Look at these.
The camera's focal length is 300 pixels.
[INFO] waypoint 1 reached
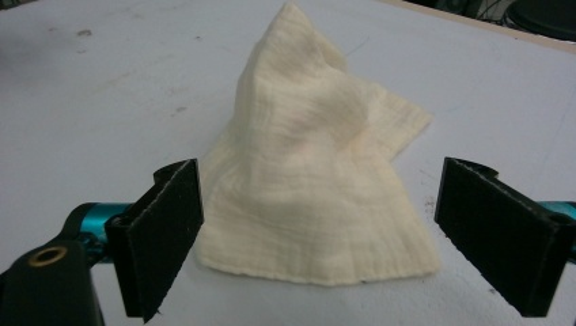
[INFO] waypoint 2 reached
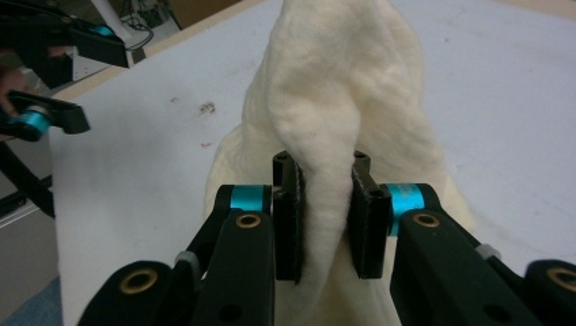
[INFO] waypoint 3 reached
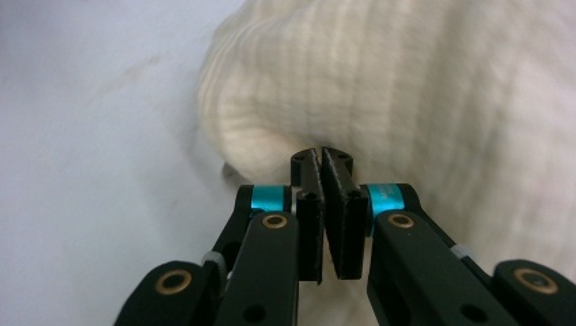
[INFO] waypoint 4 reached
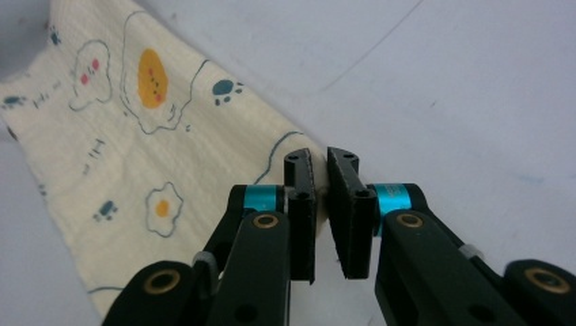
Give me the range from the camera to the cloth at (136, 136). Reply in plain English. In this image, the depth of the cloth at (136, 136) is roughly 211mm.
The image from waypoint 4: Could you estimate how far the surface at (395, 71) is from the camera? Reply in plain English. Measured from the camera, the surface at (395, 71) is 179mm away.
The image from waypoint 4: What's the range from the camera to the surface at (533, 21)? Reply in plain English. Looking through the camera, the surface at (533, 21) is about 171mm away.
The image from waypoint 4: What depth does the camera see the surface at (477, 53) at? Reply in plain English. Along the camera's viewing axis, the surface at (477, 53) is 171mm out.
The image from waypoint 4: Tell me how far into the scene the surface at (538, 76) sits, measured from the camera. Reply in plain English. Seen from the camera, the surface at (538, 76) lies at a depth of 156mm.
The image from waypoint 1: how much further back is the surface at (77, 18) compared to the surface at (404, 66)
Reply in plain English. The offset in depth of the surface at (77, 18) relative to the surface at (404, 66) is 108mm.
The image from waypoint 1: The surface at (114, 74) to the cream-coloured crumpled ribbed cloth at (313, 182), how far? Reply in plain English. Taking depth into account, the surface at (114, 74) and the cream-coloured crumpled ribbed cloth at (313, 182) are 269mm apart.
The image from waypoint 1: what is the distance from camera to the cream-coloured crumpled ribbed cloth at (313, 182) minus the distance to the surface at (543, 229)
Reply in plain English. Measured from the camera, the cream-coloured crumpled ribbed cloth at (313, 182) sits behind the surface at (543, 229) by 99mm.
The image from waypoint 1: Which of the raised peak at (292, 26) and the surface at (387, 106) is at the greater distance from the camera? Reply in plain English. Between the raised peak at (292, 26) and the surface at (387, 106), the greater distance from the camera belongs to the surface at (387, 106).
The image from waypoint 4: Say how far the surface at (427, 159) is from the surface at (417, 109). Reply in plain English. The surface at (427, 159) and the surface at (417, 109) are 31mm apart.
